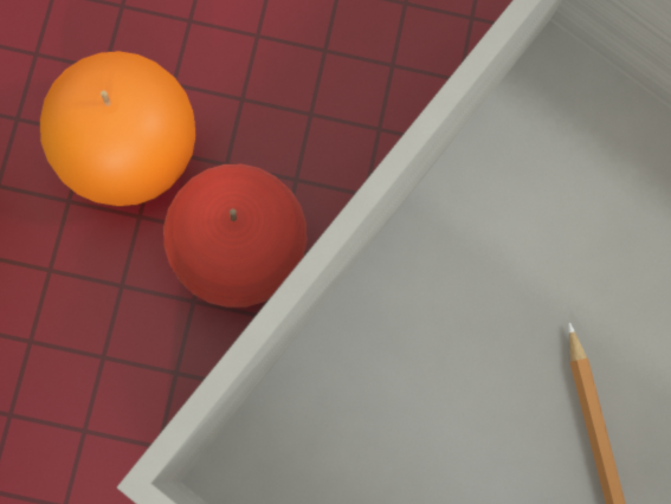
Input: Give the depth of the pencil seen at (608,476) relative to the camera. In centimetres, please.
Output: 42.7
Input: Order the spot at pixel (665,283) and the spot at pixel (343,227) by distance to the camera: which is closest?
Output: spot at pixel (343,227)
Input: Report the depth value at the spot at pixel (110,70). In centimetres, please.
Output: 40.3
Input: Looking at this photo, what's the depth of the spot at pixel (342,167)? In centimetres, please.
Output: 46.3
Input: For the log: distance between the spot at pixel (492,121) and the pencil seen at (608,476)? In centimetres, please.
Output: 17.4
